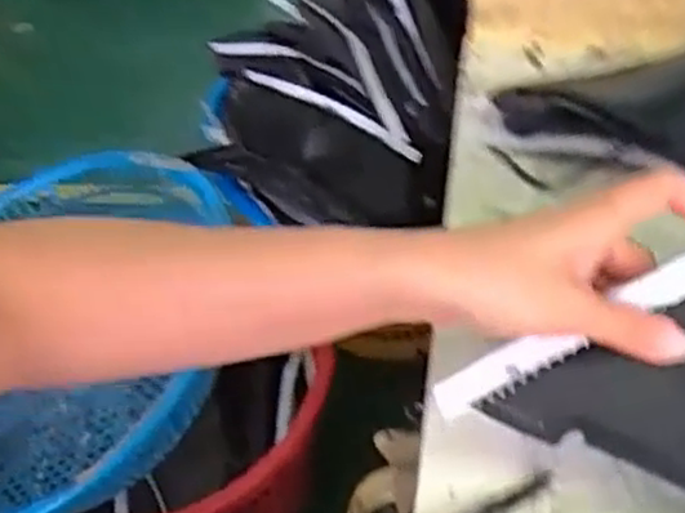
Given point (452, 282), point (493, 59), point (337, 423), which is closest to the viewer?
point (452, 282)

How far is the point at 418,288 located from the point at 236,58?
983mm

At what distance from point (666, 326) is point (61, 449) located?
2.794ft

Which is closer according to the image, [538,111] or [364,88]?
[538,111]

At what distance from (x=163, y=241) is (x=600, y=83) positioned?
12.17 inches

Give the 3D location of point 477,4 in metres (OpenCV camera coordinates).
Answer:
(0.100, -0.185, 0.674)

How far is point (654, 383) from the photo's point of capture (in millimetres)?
409

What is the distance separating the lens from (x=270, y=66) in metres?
1.254

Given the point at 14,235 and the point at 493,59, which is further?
the point at 493,59

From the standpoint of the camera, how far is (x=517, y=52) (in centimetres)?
66.0

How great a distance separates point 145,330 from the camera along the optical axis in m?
0.410

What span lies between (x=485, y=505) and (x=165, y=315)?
17.8 centimetres

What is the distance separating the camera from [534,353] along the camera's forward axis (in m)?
0.421

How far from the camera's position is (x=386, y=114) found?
1.180 meters

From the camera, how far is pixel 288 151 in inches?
48.47

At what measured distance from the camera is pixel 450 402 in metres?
0.418

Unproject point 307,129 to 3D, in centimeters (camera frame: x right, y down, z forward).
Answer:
(-4.6, -16.9, 122.2)

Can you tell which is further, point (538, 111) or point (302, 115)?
point (302, 115)

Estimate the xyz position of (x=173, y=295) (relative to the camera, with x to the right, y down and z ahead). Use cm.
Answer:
(-7.4, 1.8, 40.2)

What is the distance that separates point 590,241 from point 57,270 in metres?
0.236

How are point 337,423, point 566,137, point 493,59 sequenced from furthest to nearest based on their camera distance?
point 337,423 → point 493,59 → point 566,137

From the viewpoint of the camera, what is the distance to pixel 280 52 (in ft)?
4.217

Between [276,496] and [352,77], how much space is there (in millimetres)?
578
